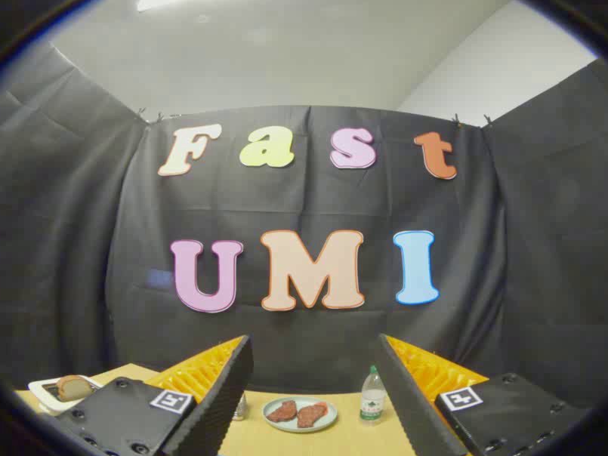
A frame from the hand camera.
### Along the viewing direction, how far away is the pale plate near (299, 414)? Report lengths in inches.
Looks like 19.4 inches.

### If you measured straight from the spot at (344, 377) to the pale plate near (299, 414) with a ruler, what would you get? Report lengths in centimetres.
30.4 centimetres

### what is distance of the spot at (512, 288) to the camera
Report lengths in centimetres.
Looks like 72.1 centimetres.

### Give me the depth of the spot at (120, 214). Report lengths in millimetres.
Depth: 951 millimetres.

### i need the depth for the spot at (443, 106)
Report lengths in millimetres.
Close to 1434 millimetres.

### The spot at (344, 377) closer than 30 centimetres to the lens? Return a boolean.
false

